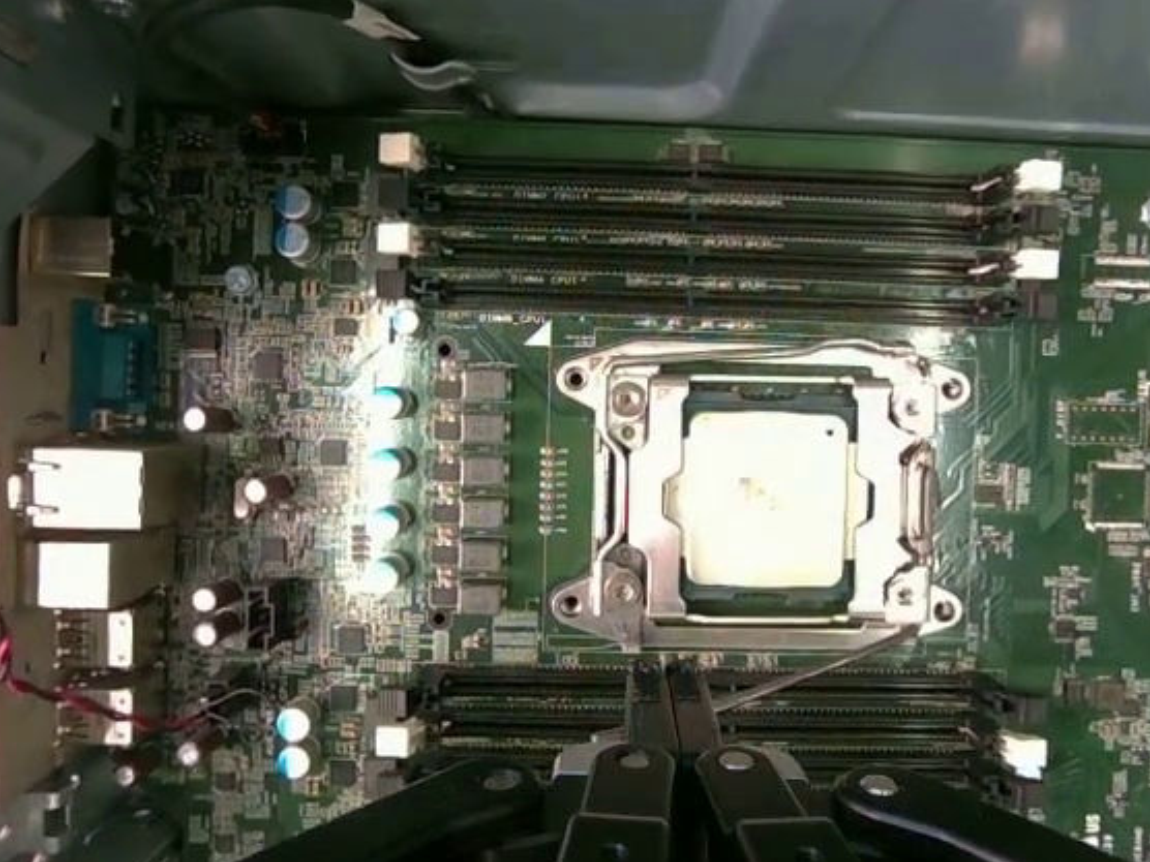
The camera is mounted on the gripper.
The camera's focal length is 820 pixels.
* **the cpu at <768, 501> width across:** 4 centimetres
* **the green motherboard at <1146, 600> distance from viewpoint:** 21 centimetres
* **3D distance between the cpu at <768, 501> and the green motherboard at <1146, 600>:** 11 centimetres
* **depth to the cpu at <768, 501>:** 20 centimetres
